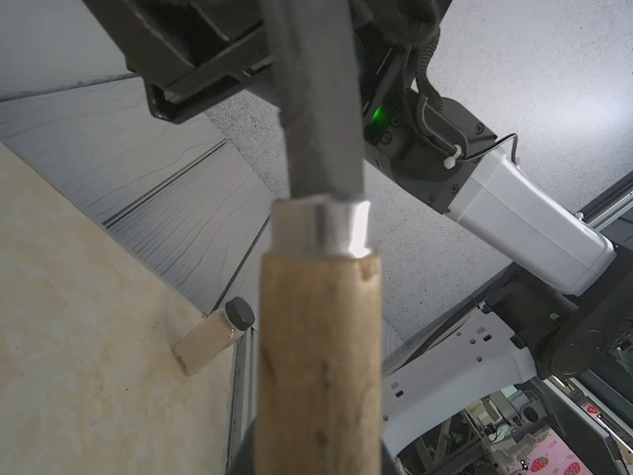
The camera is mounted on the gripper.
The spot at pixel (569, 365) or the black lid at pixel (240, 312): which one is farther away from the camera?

The black lid at pixel (240, 312).

